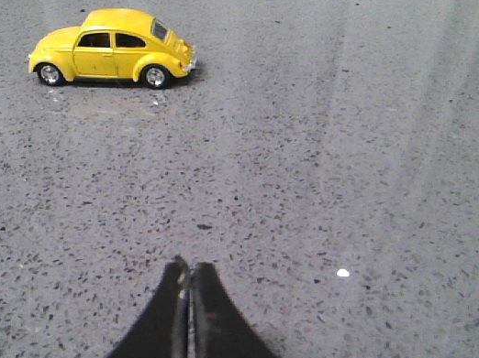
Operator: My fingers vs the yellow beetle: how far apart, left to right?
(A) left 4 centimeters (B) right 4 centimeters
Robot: (A)
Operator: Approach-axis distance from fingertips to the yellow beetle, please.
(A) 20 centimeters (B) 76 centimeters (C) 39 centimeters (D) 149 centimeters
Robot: (A)
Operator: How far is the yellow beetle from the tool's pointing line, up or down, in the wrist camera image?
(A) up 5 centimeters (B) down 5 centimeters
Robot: (A)
